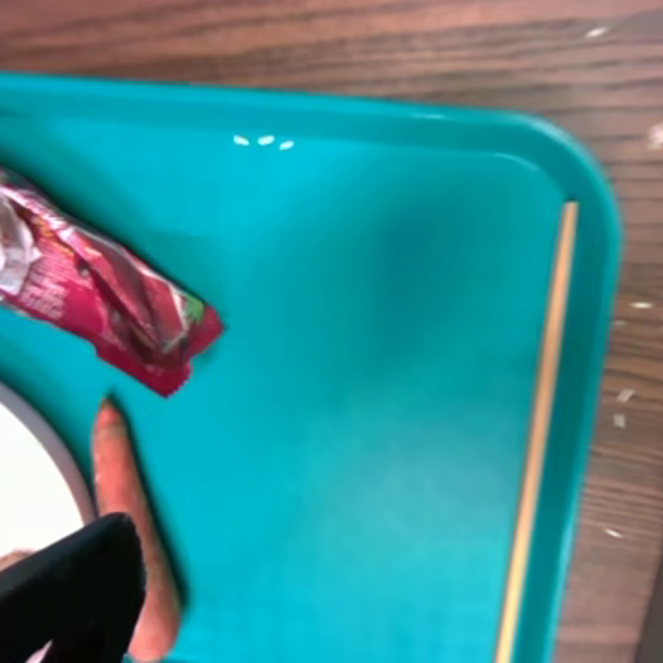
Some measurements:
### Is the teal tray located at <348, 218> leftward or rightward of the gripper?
left

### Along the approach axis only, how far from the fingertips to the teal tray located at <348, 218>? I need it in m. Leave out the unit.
0.166

